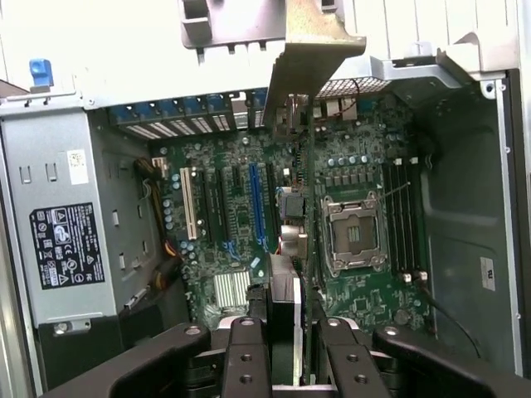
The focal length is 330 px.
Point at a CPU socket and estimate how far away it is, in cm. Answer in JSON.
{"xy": [351, 225], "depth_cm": 40.6}
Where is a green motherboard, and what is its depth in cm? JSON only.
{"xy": [227, 177], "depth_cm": 40.0}
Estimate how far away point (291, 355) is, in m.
0.12
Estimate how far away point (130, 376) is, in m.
0.08
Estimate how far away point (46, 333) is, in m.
0.26
